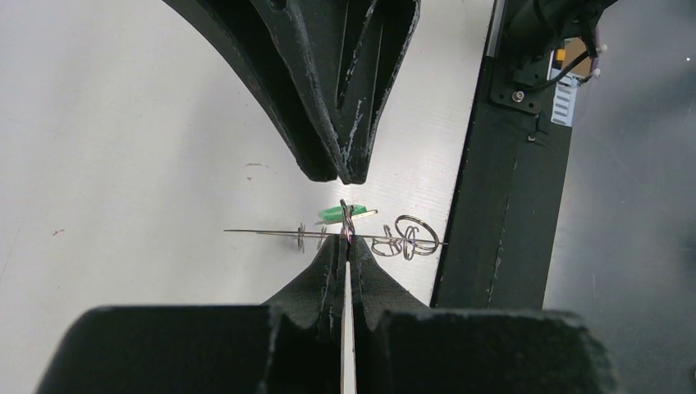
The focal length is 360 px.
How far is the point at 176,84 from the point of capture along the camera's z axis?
1.329 ft

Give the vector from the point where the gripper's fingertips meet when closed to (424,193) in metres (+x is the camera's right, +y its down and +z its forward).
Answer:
(0.086, -0.026, 0.269)

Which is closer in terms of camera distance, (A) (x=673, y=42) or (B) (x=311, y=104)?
(B) (x=311, y=104)

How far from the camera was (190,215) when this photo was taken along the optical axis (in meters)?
0.390

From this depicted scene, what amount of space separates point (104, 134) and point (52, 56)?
0.357ft

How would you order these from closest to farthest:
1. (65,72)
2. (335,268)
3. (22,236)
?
(335,268) < (22,236) < (65,72)

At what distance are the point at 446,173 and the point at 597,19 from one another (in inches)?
8.45

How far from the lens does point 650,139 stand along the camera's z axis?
45.8 centimetres

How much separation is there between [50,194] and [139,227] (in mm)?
101

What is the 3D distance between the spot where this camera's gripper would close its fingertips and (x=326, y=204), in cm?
25.8

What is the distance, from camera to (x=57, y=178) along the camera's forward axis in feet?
1.250

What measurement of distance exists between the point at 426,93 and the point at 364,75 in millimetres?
306

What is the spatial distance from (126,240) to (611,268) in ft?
1.856

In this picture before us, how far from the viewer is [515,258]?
1.379 feet

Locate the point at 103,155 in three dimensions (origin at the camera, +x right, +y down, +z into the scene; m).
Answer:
(-0.276, -0.049, 0.388)

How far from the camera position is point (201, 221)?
39.0 cm

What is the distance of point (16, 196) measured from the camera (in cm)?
37.5

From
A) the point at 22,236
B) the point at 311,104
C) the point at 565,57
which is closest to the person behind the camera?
the point at 311,104

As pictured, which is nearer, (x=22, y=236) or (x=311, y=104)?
(x=311, y=104)

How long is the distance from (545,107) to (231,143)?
387 millimetres

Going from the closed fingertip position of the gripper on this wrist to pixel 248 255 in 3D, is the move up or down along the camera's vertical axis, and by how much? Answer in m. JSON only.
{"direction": "down", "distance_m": 0.043}

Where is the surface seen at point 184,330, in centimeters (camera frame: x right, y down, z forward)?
(-1.6, 1.2, 3.2)

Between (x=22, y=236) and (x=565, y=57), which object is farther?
(x=565, y=57)

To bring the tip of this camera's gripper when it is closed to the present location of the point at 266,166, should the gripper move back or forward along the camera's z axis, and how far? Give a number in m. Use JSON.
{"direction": "forward", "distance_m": 0.255}

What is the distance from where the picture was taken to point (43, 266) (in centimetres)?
37.0

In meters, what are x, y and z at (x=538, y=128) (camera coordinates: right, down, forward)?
(0.231, -0.089, 0.442)

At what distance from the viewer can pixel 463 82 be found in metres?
0.440
